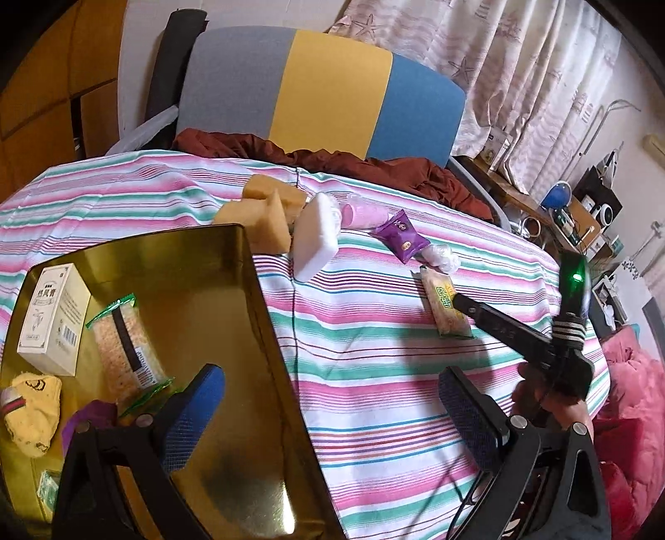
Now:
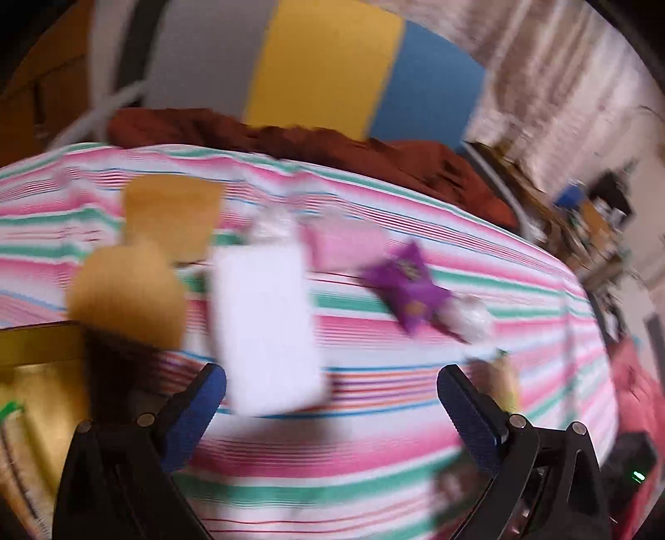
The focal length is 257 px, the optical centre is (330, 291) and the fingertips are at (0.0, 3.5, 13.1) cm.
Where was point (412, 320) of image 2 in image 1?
[404, 255]
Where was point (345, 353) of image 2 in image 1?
[366, 265]
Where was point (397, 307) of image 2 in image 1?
[395, 247]
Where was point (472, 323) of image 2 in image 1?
[444, 257]
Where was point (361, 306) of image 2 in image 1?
[373, 246]
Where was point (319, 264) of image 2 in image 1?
[347, 224]
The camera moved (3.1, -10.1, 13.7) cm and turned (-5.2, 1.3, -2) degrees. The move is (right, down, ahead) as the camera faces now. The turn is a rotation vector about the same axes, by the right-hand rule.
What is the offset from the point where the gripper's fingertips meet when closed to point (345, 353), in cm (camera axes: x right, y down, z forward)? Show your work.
Same point in image 1: (366, 265)
Lens distortion: small
With the camera's turn undone = (366, 265) rotated by (5.2, -1.3, 2) degrees = (362, 242)
Shift in y = 242 - 353 = -111 px
Pixels from centre = 242 - 291 = -49 px
Depth = (focal length × move down - pixels from centre × move ahead) / shift = (257 × (-10.1) - (-49) × 13.7) / (-111) = (-2595.7 - (-671.3)) / (-111) = -1924.4 / (-111) = 17.3 cm
Right of the camera = (x - centre x) × depth / focal length = (345 - 330) × 17.3 / 257 = 1.0 cm
Down from the camera = (y - centre y) × depth / focal length = (353 - 291) × 17.3 / 257 = 4.2 cm
From the fingertips = (right, down, depth) - fingertips = (1.0, 4.2, 17.3) - (0.0, 3.5, 13.1) = (1.0, 0.7, 4.2) cm
Between the fingers? no
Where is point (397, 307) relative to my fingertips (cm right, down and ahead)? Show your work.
Same point in image 1: (395, 247)
Lens distortion: small
With the camera's turn undone = (395, 247) rotated by (5.2, -1.3, 2) degrees = (392, 225)
Shift in y = 225 - 307 = -82 px
Pixels from centre = 225 - 291 = -66 px
Depth = (focal length × move down - pixels from centre × move ahead) / shift = (257 × (-10.1) - (-66) × 13.7) / (-82) = (-2595.7 - (-904.2)) / (-82) = -1691.5 / (-82) = 20.6 cm
Right of the camera ≈ 5.6 cm
Down from the camera ≈ 1.3 cm
From the fingertips = (right, down, depth) - fingertips = (5.6, 1.3, 20.6) - (0.0, 3.5, 13.1) = (5.6, -2.2, 7.5) cm
Between the fingers? no
